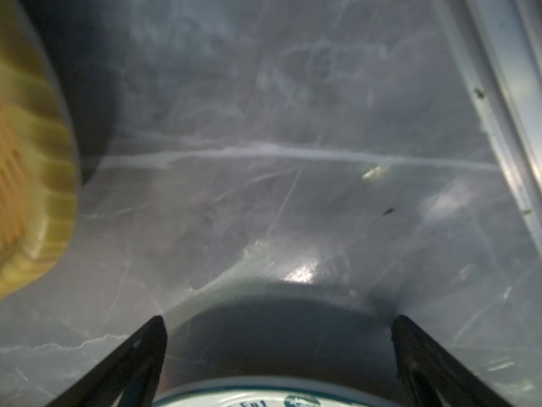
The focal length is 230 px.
With respect to the fingers, the yellow woven tray near (32, 194) is located on the left.
